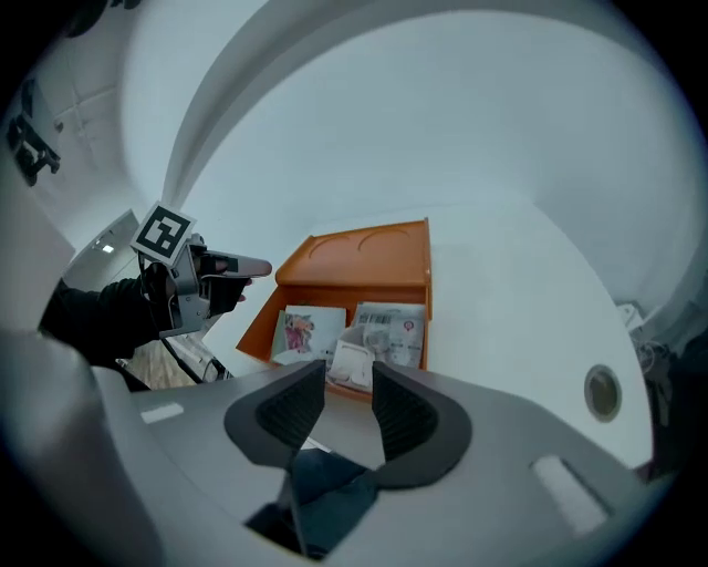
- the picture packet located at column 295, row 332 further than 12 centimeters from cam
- Yep
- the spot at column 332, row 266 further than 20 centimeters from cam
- Yep
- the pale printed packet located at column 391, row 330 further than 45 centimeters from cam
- Nope
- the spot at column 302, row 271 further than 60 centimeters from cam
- Nope
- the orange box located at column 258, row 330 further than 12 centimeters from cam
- Yep
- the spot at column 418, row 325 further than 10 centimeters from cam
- Yep
